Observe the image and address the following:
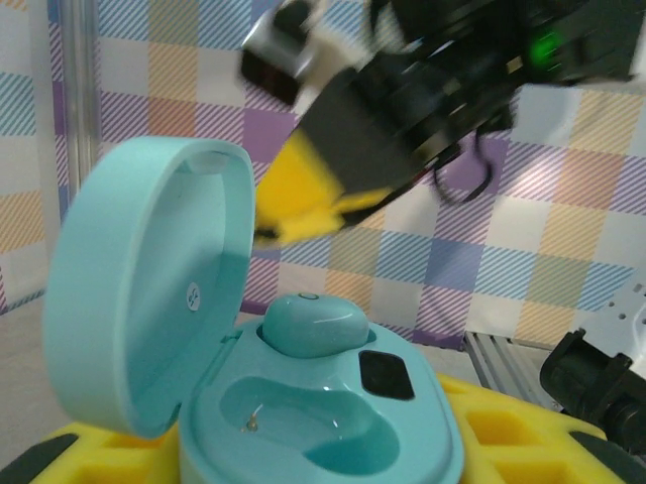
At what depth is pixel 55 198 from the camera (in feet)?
2.274

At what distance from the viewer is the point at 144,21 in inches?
25.91

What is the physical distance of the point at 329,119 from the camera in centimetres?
17.3

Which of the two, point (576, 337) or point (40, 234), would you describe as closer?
point (576, 337)

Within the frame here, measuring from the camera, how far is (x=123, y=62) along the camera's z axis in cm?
68.0

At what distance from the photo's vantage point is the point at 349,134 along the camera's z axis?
17.4 centimetres

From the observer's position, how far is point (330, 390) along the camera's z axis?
2.57 inches

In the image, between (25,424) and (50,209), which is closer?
(25,424)

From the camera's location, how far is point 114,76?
689 millimetres

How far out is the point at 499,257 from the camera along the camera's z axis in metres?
0.681

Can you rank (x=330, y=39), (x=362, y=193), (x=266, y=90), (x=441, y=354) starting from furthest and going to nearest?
(x=441, y=354), (x=266, y=90), (x=330, y=39), (x=362, y=193)

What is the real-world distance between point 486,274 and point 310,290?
0.314 meters

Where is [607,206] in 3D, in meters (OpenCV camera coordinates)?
(0.471, -0.060, 0.637)

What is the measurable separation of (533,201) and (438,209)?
0.153 metres

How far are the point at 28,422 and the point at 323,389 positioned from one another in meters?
0.470

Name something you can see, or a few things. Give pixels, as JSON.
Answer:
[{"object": "case", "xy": [334, 434]}]

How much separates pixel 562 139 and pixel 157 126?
679 mm

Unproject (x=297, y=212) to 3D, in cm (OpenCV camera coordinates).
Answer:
(-0.9, -1.4, 17.4)
